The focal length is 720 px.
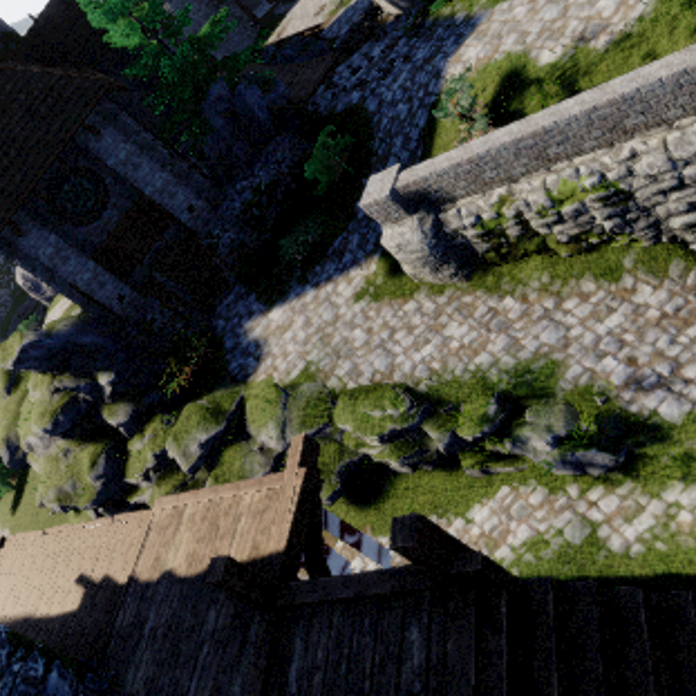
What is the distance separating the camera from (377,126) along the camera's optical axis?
21.0m

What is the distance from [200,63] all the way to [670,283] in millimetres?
15436

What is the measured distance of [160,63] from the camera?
23.0 metres

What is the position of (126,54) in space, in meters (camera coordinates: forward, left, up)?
(30.79, 10.14, 13.52)

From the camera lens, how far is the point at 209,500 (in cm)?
1212

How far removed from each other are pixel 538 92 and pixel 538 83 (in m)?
0.84

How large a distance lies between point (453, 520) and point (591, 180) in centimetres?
755

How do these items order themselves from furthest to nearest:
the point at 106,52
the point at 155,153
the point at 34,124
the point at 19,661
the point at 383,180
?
the point at 106,52, the point at 155,153, the point at 34,124, the point at 383,180, the point at 19,661

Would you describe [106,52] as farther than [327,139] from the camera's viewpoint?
Yes

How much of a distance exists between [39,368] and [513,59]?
56.0 ft

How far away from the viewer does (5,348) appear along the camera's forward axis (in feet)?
77.4

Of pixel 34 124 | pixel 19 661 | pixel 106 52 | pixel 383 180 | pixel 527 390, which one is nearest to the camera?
pixel 19 661

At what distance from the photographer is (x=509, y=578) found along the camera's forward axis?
7754 millimetres

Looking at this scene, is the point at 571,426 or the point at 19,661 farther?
the point at 571,426

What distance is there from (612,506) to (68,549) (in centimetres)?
1091

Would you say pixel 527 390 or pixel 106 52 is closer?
pixel 527 390

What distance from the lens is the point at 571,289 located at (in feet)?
54.4

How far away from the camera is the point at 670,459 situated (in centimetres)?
1414

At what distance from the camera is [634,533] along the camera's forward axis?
1396cm

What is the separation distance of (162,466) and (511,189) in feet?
42.9

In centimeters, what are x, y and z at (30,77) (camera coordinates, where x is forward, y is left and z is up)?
(2022, 978, 841)

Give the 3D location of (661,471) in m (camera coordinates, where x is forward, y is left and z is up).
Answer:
(14.19, -5.31, -2.09)

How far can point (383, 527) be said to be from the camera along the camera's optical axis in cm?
1776
